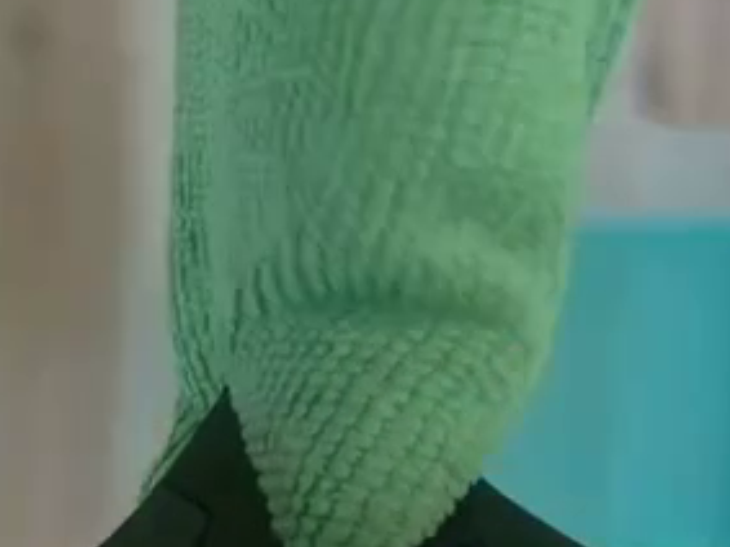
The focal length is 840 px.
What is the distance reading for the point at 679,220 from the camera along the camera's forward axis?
250 mm

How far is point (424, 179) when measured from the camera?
0.289ft

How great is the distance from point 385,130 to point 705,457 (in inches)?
8.19

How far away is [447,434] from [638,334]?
184 millimetres

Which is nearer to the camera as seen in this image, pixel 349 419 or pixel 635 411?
pixel 349 419

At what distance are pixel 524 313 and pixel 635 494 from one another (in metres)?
0.183

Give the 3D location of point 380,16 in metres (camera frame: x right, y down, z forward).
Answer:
(0.001, -0.027, 0.088)

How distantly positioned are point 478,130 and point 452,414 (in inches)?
1.18

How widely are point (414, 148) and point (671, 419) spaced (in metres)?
0.194

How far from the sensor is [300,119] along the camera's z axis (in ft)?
0.293

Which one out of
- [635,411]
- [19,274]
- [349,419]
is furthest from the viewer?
[635,411]

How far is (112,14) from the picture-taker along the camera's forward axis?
191mm

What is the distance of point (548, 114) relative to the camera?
0.315 ft

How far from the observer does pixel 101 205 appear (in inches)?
7.66

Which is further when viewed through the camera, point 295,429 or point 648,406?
point 648,406

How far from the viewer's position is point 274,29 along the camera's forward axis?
91 millimetres

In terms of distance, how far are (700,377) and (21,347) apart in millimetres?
187

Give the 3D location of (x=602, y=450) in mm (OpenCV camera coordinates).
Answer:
(64, 49, 249)

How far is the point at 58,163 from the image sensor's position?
0.190 meters

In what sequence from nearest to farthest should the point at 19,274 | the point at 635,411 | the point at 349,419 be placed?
1. the point at 349,419
2. the point at 19,274
3. the point at 635,411

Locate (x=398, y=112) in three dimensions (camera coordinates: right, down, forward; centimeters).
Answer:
(0.3, -1.7, 8.8)

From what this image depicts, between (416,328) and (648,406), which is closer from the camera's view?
(416,328)

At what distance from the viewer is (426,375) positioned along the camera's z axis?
0.081 metres
